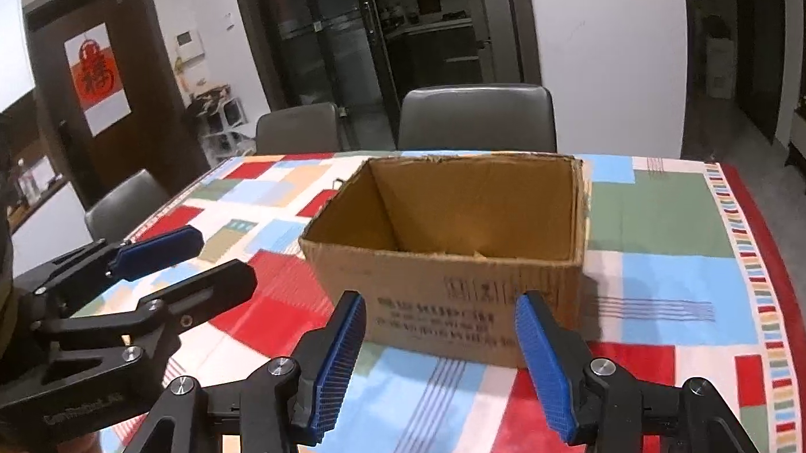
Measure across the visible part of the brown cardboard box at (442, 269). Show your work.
Real size: about 20.4 cm
Edge pixels: (442, 156), (442, 356)
Size in pixels = 356 - 156 = 200 px
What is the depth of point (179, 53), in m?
1.72
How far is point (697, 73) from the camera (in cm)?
252.4
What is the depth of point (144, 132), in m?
1.67
